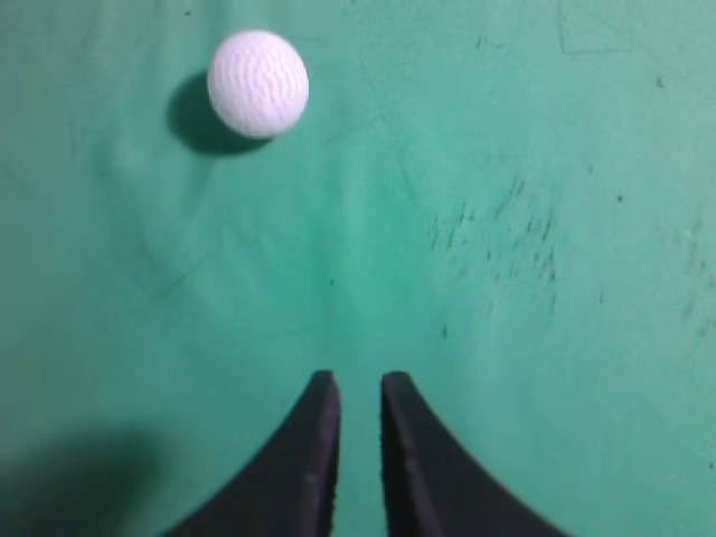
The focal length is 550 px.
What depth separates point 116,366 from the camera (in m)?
0.24

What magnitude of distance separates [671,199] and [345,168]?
141 mm

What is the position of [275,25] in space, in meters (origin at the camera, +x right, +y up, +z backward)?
(-0.038, 0.101, -0.249)

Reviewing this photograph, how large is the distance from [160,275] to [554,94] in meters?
0.19

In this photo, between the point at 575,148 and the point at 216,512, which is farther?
the point at 575,148

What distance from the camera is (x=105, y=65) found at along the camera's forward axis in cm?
24.9

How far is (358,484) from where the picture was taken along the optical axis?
0.757 ft

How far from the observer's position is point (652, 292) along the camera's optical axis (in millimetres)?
234

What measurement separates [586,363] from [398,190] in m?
0.11

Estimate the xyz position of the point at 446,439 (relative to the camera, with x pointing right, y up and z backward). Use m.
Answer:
(0.014, -0.030, -0.087)

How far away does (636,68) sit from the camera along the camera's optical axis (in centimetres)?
24.2

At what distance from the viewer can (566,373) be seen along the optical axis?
0.762 ft

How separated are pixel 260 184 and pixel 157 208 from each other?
0.05 meters

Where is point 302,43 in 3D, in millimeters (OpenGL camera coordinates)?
(-26, 92, -248)

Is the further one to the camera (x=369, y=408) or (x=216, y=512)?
(x=369, y=408)

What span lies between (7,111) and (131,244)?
8.3 cm

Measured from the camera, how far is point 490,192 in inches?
9.43

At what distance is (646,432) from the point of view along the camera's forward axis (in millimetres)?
229

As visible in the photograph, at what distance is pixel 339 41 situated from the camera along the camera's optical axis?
0.25 meters

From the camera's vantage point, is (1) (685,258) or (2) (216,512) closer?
(2) (216,512)

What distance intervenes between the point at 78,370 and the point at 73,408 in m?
0.02
